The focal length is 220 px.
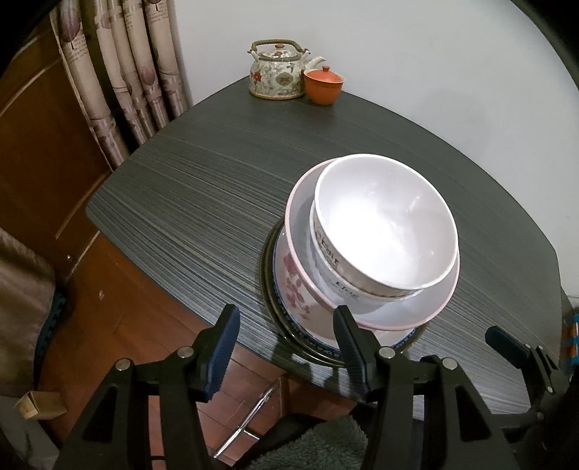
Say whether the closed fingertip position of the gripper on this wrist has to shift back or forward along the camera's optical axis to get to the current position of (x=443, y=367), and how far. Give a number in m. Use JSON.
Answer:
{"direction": "back", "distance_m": 0.069}

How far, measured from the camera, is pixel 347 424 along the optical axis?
17.7cm

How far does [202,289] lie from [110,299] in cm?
85.7

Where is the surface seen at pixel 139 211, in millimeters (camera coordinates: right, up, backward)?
(-198, 51, -248)

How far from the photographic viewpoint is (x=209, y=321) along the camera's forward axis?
0.639ft

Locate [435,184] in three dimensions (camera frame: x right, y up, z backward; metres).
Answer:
(0.262, 0.114, -0.318)

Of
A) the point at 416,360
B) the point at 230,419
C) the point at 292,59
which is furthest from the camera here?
the point at 230,419

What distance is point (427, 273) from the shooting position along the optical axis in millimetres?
132

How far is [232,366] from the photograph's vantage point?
0.672 m

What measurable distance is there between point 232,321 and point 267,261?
10.8 centimetres

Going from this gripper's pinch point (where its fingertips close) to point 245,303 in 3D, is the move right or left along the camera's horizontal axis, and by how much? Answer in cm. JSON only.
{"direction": "left", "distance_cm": 3.9}

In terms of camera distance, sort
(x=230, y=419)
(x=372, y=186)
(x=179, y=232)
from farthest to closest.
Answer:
(x=230, y=419), (x=179, y=232), (x=372, y=186)

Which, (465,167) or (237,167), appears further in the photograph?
(465,167)

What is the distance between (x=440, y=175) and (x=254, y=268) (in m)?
0.380

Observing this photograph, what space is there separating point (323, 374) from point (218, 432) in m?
0.689

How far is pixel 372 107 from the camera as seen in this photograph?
1.419 feet

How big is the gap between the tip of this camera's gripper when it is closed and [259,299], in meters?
0.086

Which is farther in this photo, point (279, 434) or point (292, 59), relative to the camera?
point (292, 59)

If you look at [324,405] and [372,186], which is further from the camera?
[324,405]

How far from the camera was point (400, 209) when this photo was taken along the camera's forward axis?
15.9 centimetres

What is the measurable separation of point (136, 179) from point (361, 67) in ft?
1.756

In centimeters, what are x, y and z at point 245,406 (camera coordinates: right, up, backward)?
(-14.1, -52.9, -60.7)

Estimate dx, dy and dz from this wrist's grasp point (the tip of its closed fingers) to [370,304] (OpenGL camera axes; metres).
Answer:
(0.055, -0.001, -0.005)

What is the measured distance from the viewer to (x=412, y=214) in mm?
156

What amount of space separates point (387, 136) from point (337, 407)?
2.634 feet

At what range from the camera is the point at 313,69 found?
353 millimetres

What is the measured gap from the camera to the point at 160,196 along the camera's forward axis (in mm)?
261
